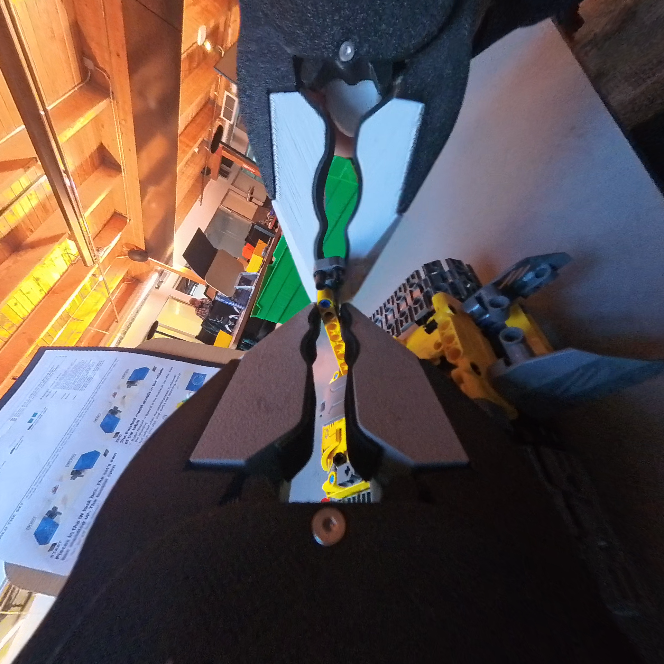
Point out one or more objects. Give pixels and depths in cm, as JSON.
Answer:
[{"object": "green bin", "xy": [284, 284], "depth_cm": 48.6}, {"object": "white table", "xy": [521, 162], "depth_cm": 20.1}, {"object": "thin yellow holed beam", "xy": [334, 335], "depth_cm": 14.6}, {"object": "dark grey connector", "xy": [329, 264], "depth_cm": 12.8}]

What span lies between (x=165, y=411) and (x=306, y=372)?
0.44m

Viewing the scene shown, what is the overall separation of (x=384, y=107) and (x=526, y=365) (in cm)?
11.2

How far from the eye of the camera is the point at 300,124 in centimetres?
11.9

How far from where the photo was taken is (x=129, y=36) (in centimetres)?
317.9

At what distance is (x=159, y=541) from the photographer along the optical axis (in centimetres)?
4.8

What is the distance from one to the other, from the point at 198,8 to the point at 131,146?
92.54 inches

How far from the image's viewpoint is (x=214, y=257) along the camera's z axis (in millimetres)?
2083

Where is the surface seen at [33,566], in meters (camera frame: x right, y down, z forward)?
(-0.350, 0.275, 0.326)

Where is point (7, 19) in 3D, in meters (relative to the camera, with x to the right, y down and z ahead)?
(-2.417, -2.324, 2.074)

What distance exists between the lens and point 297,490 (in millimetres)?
308

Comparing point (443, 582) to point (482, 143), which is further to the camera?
point (482, 143)

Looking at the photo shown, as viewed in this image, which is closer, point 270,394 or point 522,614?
point 522,614

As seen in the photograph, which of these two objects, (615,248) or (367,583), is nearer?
(367,583)

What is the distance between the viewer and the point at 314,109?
0.12m

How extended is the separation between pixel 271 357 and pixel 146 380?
463 mm

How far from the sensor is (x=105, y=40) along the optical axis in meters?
3.23

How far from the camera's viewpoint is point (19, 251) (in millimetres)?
3647
